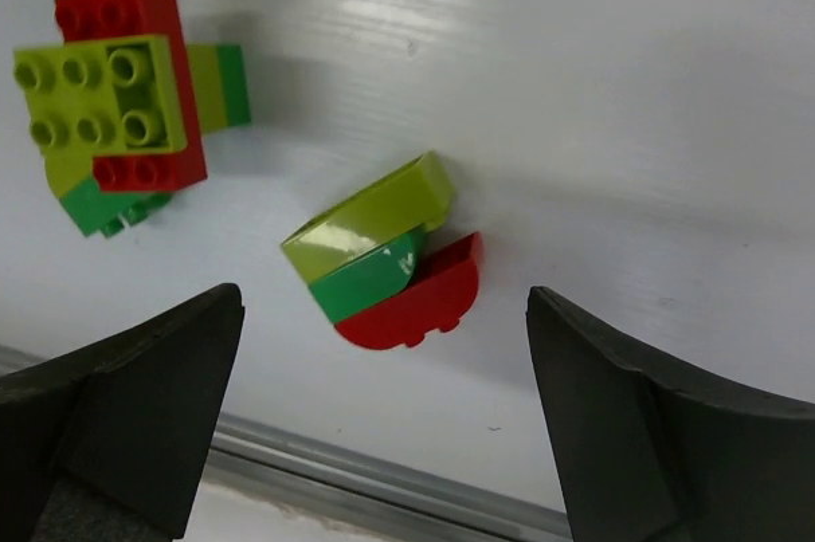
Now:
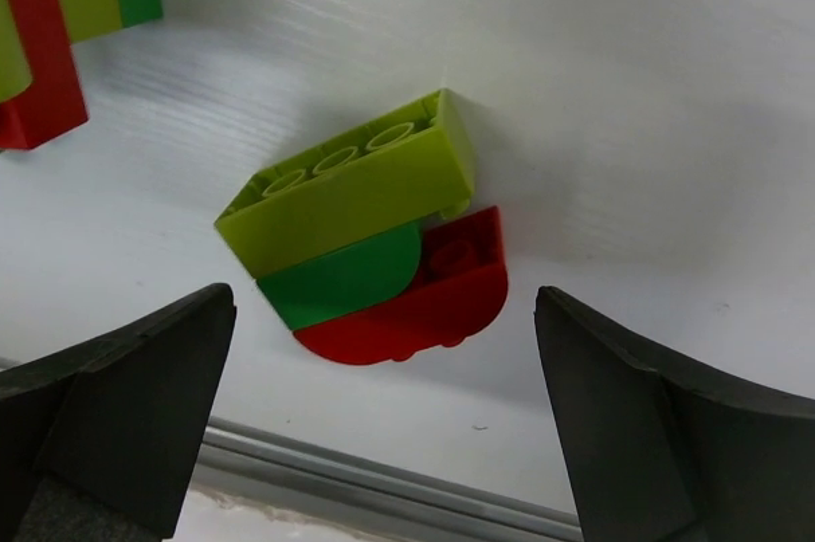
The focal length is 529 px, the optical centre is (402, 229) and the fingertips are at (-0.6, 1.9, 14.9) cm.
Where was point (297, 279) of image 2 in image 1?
[334, 282]
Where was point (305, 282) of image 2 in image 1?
[339, 283]
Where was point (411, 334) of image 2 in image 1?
[415, 321]
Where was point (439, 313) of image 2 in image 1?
[432, 301]
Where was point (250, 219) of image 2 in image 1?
[304, 239]
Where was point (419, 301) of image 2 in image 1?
[418, 292]
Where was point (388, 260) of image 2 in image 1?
[394, 262]
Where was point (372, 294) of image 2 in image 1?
[385, 289]
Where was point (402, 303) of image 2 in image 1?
[406, 295]
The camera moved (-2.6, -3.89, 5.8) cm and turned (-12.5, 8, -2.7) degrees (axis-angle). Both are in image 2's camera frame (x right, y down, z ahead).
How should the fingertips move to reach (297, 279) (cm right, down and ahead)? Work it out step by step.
In image 1: (334, 282)
Lens distortion: small
Corrected for the turn = (334, 282) rotated by (12.5, -8, 2.7) degrees = (257, 161)
Shift in y = 161 - 279 = -118 px
Pixels from centre = 161 - 229 = -68 px
Depth = (focal length * move down - pixels from centre * move ahead) / shift = (529 * (-3.89) - (-68) * 5.8) / (-118) = (-2057.81 - (-394.4)) / (-118) = -1663.41 / (-118) = 14.1 cm
Right of the camera = (x - centre x) * depth / focal length = (297 - 402) * 14.1 / 529 = -2.8 cm
Down from the camera = (y - centre y) * depth / focal length = (279 - 229) * 14.1 / 529 = 1.3 cm
Offset = (right, down, depth) - fingertips = (-2.8, 1.3, 14.1) - (-0.6, 1.9, 14.9) = (-2.2, -0.6, -0.8) cm
Between the fingers? maybe
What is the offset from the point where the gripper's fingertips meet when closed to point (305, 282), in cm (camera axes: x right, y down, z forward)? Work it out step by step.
In image 1: (339, 283)
Lens distortion: small
Corrected for the turn = (339, 283) rotated by (12.5, -8, 2.7) degrees = (262, 162)
Shift in y = 162 - 282 = -120 px
Pixels from centre = 162 - 229 = -67 px
Depth = (focal length * move down - pixels from centre * move ahead) / shift = (529 * (-3.89) - (-67) * 5.8) / (-120) = (-2057.81 - (-388.6)) / (-120) = -1669.21 / (-120) = 13.9 cm
Right of the camera = (x - centre x) * depth / focal length = (305 - 402) * 13.9 / 529 = -2.5 cm
Down from the camera = (y - centre y) * depth / focal length = (282 - 229) * 13.9 / 529 = 1.4 cm
Offset = (right, down, depth) - fingertips = (-2.5, 1.4, 13.9) - (-0.6, 1.9, 14.9) = (-1.9, -0.5, -1.0) cm
Between the fingers? maybe
